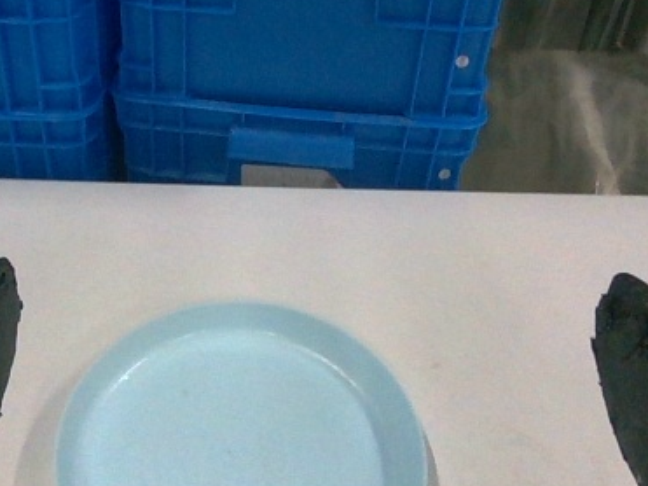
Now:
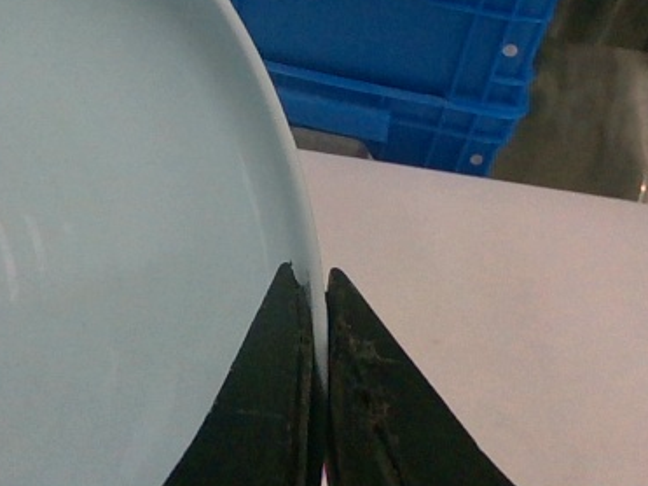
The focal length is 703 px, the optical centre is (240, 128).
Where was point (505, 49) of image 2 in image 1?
[458, 61]
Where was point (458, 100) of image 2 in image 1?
[419, 117]
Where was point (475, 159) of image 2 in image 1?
[443, 174]
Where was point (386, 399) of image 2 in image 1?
on the gripper
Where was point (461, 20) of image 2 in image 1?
[412, 37]
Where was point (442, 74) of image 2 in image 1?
[400, 93]
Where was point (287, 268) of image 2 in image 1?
on the gripper
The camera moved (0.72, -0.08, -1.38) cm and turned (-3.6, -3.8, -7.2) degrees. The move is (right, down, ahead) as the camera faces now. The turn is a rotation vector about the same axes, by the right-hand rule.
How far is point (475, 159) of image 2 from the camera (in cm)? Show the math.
In image 1: (443, 174)
Lens distortion: small
Corrected for the turn = (443, 174) rotated by (3.6, 3.8, 7.2) degrees = (489, 159)
Parallax in x = 489 - 475 = 14 px
Pixels from centre = 489 - 240 = 249 px
Depth = (focal length * move right - pixels from centre * move ahead) / parallax = (703 * 0.72 - 249 * (-1.38)) / 14 = (506.16 - (-343.62)) / 14 = 849.78 / 14 = 60.7 cm
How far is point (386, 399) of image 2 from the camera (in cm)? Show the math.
In image 1: it moves with the camera, so can't triangulate
Depth: about 7.3 cm
